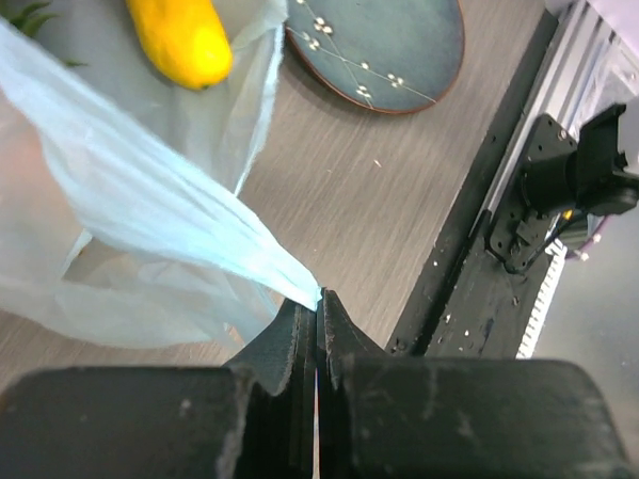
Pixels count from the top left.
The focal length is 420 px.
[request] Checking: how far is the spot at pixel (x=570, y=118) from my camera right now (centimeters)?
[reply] Approximately 53.4 centimeters.
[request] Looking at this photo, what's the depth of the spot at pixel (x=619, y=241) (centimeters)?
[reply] 54.6 centimeters, roughly.
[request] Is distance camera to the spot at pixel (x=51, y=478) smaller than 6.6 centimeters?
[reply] Yes.
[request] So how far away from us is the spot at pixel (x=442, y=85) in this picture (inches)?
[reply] Somewhere near 16.9 inches.
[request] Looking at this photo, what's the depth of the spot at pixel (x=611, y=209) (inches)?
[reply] It's about 15.0 inches away.
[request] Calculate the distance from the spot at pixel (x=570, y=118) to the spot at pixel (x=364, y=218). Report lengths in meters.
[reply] The distance is about 0.338 meters.
